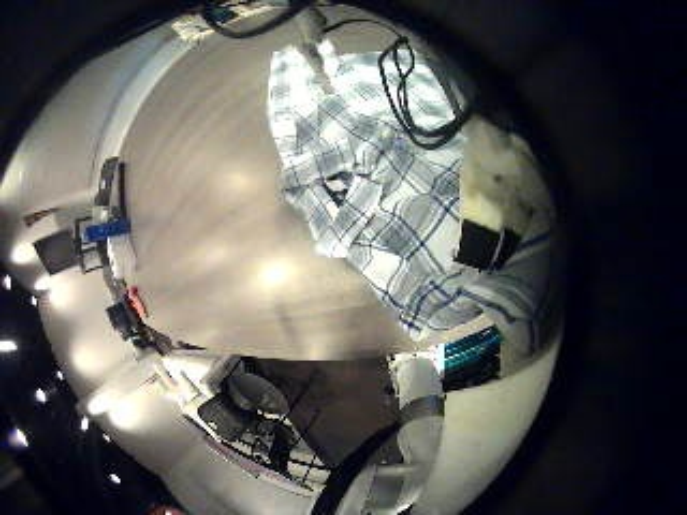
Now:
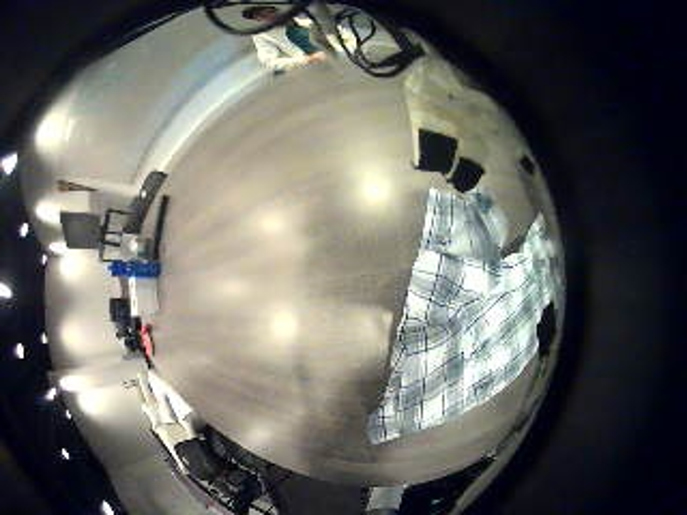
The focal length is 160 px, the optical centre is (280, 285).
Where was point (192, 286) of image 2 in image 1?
[154, 207]
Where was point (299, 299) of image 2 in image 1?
[227, 142]
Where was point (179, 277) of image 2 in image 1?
[144, 211]
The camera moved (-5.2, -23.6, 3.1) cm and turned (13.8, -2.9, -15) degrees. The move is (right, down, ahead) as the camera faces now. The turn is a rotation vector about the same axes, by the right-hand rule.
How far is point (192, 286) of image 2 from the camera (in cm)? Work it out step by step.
Same point in image 1: (154, 207)
Lens distortion: too large to triangulate
Depth ≈ 43.2 cm
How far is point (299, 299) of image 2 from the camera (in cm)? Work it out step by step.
Same point in image 1: (227, 142)
Lens distortion: too large to triangulate
Depth ≈ 25.1 cm
